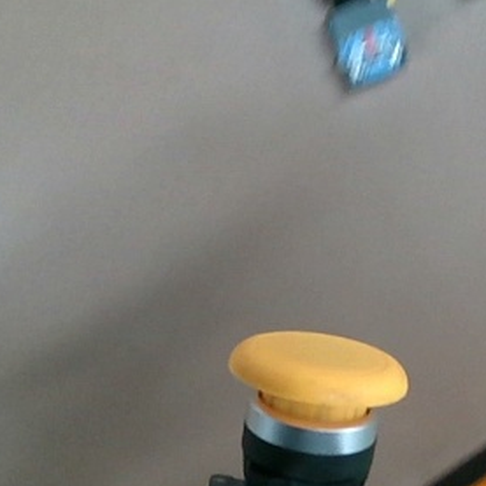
The yellow cap near (x=321, y=381), length end to end (centimeters)? Number only.
3.9

